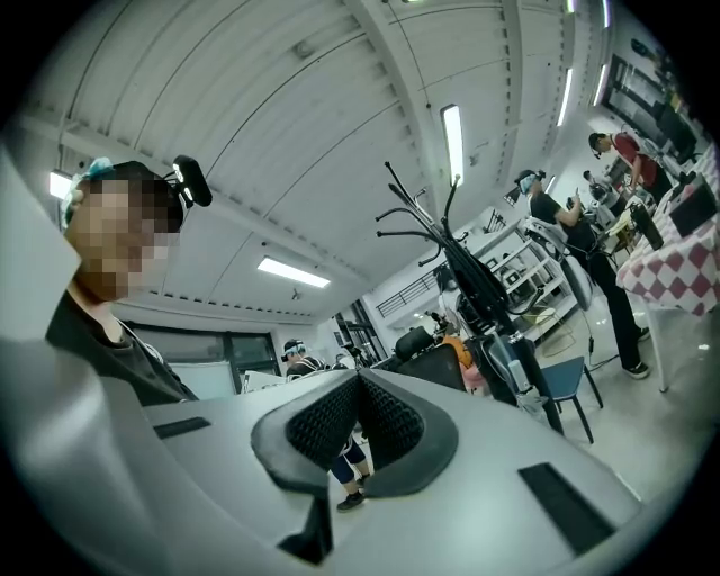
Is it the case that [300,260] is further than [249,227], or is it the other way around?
[300,260]

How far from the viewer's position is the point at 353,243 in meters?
2.737

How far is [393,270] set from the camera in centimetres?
419.1

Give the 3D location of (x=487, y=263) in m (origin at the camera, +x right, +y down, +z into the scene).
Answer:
(2.168, -0.377, 2.470)

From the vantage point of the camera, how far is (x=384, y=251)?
3.320m

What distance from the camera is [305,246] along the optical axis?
85.27 inches

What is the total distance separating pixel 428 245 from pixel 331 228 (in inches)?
102.27

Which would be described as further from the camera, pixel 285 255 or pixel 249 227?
pixel 285 255

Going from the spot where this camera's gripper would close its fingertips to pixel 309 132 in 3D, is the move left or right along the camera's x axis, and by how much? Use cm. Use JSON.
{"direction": "left", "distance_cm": 42.4}

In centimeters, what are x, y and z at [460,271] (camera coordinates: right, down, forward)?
(33.9, -4.8, 52.0)

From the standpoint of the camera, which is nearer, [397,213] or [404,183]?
[404,183]

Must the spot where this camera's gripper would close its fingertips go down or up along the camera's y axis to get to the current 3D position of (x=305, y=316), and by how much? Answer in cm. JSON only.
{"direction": "down", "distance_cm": 72.8}

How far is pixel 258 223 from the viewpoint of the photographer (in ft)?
5.019

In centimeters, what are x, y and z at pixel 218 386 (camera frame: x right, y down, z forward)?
(-224.9, 160.7, 201.3)

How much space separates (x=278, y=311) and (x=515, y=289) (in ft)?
15.425

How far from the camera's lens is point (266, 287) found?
263.1 centimetres

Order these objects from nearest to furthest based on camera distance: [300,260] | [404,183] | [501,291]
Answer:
[501,291]
[404,183]
[300,260]

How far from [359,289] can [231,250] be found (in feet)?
9.699

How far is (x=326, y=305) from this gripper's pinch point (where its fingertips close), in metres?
4.208

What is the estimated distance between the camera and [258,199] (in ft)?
4.766

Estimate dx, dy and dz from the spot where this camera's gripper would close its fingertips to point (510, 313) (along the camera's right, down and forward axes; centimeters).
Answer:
(47.7, 3.2, 31.8)

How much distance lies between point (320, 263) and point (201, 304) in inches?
81.68

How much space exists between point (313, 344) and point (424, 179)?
4024mm

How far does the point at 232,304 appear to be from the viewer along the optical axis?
2540 millimetres

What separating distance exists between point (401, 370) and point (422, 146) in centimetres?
227.6

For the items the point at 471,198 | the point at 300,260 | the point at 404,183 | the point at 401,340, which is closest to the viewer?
the point at 401,340

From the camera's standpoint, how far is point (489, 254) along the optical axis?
2553mm
